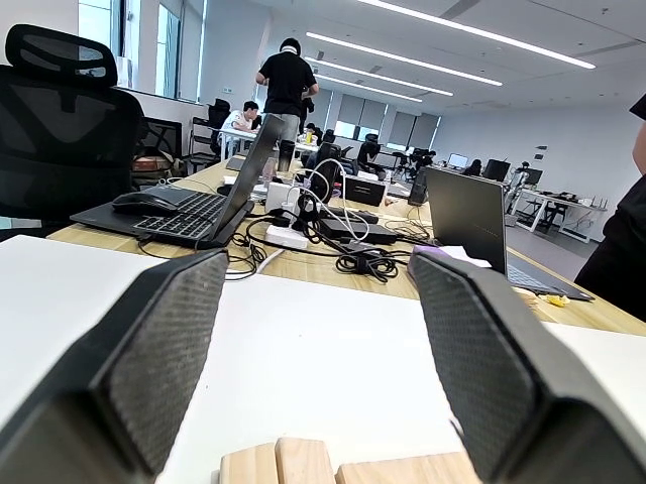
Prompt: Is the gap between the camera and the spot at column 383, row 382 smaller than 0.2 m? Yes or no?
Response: No

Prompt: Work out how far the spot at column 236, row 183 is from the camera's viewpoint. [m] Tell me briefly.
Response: Approximately 0.560 m.

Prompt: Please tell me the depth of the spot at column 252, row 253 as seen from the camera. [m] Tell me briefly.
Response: Depth: 0.597 m.

